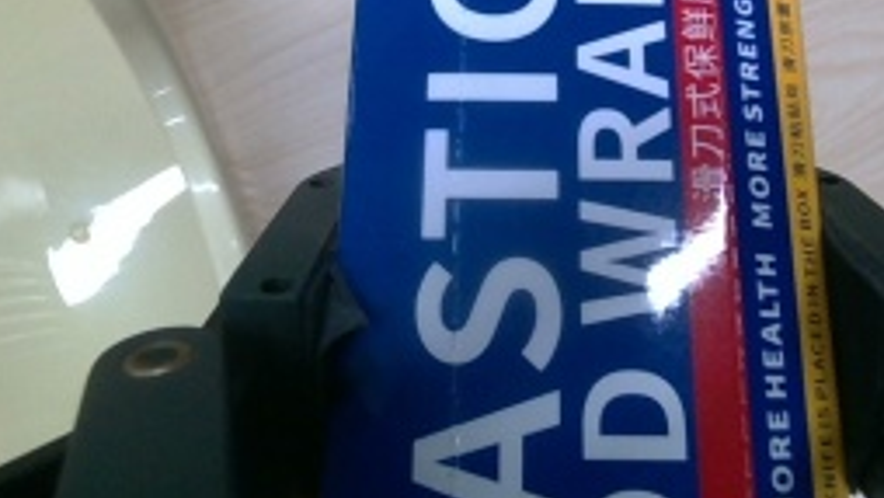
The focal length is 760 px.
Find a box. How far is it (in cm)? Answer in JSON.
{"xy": [589, 437], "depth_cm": 7.8}
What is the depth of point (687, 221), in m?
0.08
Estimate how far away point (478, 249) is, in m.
0.08
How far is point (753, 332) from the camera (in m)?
0.08
